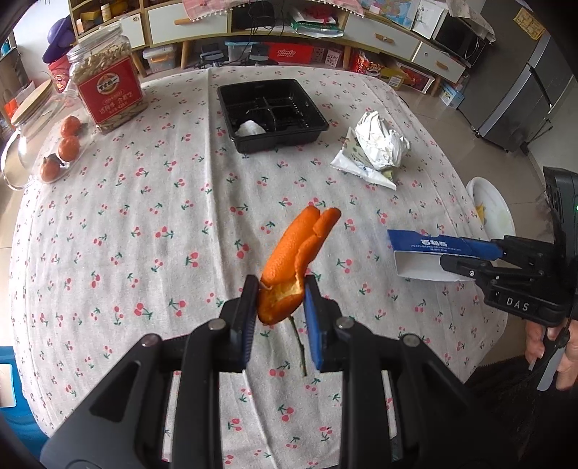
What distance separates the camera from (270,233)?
0.683ft

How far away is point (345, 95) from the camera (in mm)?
325

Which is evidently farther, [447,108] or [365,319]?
[447,108]

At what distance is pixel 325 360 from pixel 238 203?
17.5 cm

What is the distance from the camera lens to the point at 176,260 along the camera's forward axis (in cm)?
18.0

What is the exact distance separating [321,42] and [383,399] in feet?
4.447

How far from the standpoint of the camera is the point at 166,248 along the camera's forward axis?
0.184m

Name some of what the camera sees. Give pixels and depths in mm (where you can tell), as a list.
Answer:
- glass jar [34, 130]
- black plastic tray [273, 112]: 251 mm
- thin dark twig [300, 346]: 166 mm
- cherry-print tablecloth [145, 235]: 185 mm
- crumpled silver-white snack bag [376, 148]: 227 mm

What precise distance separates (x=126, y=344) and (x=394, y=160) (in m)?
0.315

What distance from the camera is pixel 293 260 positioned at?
10.8 centimetres

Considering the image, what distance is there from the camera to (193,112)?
10.11 inches

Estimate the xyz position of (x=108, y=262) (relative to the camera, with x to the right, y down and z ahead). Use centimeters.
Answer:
(-16.7, 3.5, 16.8)

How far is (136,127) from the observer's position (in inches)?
9.43

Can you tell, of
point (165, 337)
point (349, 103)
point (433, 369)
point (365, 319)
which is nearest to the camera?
point (433, 369)

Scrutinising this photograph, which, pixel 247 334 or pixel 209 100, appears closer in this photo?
pixel 247 334

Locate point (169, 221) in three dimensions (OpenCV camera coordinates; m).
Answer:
(-0.105, -0.005, 0.194)

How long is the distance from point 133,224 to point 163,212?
0.115 feet

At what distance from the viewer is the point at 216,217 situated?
20.0 cm
